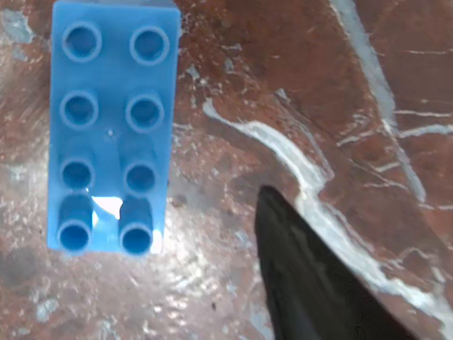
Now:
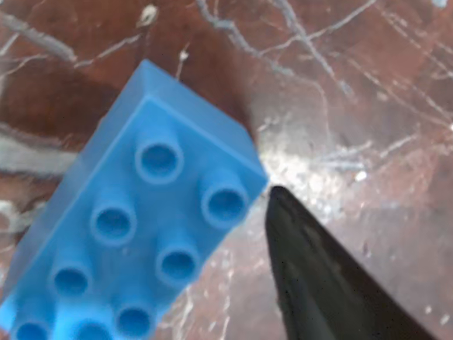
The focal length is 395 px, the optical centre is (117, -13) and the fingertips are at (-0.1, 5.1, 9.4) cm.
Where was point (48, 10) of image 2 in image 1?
[429, 160]
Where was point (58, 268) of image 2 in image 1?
out of view
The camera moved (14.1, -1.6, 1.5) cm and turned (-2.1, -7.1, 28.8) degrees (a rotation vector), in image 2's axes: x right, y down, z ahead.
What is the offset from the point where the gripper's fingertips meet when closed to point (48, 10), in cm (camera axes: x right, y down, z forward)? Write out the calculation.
Match in image 1: (429, 160)
Lens distortion: small
Corrected for the turn = (429, 160) rotated by (2.1, 7.1, -28.8) degrees = (562, -39)
Disparity in x = 562 − 48 = 514 px
Pixels from centre = 562 − 117 = 445 px
Depth = (focal length × move right − pixels from centre × move ahead) ÷ disparity = (395 × 14.1 − 445 × 1.5) ÷ 514 = (5569.5 − 667.5) ÷ 514 = 4902 ÷ 514 = 9.5 cm
Right of the camera = (x − centre x) × depth ÷ focal length = (48 − 117) × 9.5 ÷ 395 = -1.7 cm
Down from the camera = (y − centre y) × depth ÷ focal length = (10 − (-13)) × 9.5 ÷ 395 = 0.6 cm
From the fingertips = (right, down, depth) − fingertips = (-1.7, 0.6, 9.5) − (-0.1, 5.1, 9.4) = (-1.6, -4.5, 0.1) cm
Between the fingers? no
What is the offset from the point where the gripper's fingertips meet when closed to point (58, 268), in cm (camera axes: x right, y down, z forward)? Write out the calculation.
Match in image 1: out of view, so can't triangulate
Depth ≈ 8.1 cm
Right of the camera ≈ -1.2 cm
Down from the camera ≈ 5.4 cm
From the fingertips = (right, down, depth) − fingertips = (-1.2, 5.4, 8.1) − (-0.1, 5.1, 9.4) = (-1.1, 0.3, -1.3) cm
Between the fingers? yes
